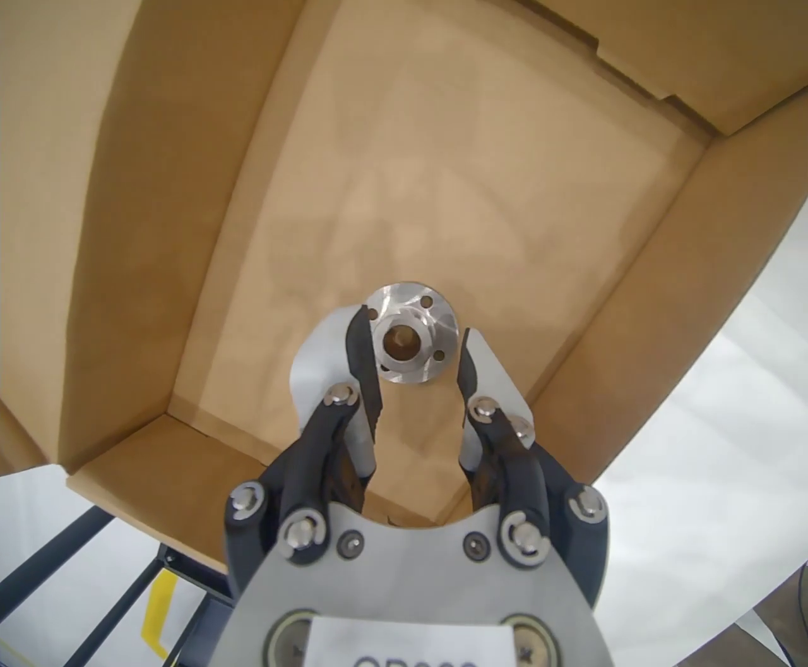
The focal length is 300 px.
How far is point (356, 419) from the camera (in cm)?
9.3
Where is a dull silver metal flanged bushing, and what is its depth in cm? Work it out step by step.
Location: (413, 325)
Endpoints: (406, 282), (423, 381)
Size in pixels = √((423 − 406)² + (381 − 282)²) = 100 px
Real size ≈ 5.4 cm
Depth = focal length × real size ÷ size in pixels = 300 × 5.4 ÷ 100 = 16.2 cm
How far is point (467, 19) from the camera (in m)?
0.125
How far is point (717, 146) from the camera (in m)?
0.126
